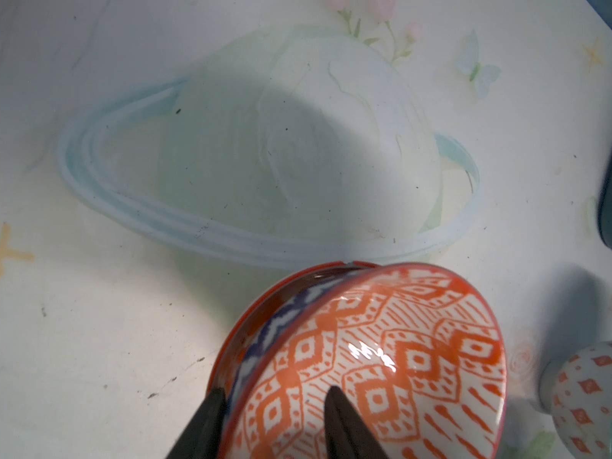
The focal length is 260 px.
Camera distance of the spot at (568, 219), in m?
0.280 m

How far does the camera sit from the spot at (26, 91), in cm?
10.8 cm

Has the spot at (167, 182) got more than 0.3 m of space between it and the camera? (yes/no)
no

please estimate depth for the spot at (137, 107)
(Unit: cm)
12.7 cm

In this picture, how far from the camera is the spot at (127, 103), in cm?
12.5 cm

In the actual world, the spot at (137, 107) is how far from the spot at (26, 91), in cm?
4.6 cm

